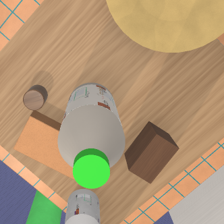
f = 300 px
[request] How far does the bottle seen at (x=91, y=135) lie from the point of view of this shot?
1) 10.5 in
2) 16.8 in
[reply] 1
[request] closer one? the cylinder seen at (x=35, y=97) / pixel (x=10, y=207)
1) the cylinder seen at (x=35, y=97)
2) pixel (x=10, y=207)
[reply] 1
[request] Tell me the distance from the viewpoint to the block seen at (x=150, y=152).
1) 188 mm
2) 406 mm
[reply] 2
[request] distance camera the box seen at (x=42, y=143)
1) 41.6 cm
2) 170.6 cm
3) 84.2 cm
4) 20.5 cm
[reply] 1
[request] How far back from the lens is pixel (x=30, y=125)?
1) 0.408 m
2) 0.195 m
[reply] 1
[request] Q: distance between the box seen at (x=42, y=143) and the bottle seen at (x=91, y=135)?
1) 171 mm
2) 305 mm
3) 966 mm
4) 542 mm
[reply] 1
